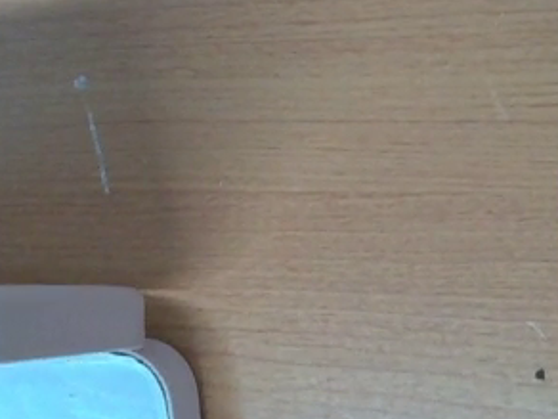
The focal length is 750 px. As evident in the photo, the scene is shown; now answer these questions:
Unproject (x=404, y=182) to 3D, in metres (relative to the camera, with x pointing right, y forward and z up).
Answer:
(0.029, 0.170, 0.006)

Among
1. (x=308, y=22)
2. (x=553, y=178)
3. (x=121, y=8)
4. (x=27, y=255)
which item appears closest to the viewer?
(x=553, y=178)

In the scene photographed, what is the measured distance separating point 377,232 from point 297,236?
0.02 meters

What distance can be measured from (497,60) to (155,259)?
0.10 metres

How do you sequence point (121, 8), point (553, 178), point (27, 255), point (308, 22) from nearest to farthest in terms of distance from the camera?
point (553, 178) < point (308, 22) < point (121, 8) < point (27, 255)

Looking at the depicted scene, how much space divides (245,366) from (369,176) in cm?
6.0

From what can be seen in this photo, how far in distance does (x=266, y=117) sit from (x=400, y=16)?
0.04m

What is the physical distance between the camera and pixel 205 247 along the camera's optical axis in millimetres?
197

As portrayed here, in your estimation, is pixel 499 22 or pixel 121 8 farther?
pixel 121 8

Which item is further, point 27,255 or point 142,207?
point 27,255

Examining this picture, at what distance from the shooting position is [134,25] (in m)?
0.20

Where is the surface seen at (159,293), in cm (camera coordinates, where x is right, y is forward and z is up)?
(-3.2, 20.5, -2.3)

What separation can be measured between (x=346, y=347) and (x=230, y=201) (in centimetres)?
4.7

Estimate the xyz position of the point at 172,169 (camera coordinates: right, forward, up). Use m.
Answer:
(-0.028, 0.199, 0.011)

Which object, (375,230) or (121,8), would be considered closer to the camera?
(375,230)

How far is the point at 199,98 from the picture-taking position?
192 millimetres

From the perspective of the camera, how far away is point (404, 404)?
17.6 centimetres

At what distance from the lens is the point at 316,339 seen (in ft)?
0.61

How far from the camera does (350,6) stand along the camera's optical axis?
0.561 ft

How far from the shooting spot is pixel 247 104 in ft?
0.61

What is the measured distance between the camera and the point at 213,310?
19.8cm

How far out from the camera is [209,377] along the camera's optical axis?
7.90 inches

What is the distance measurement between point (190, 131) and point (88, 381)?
78mm
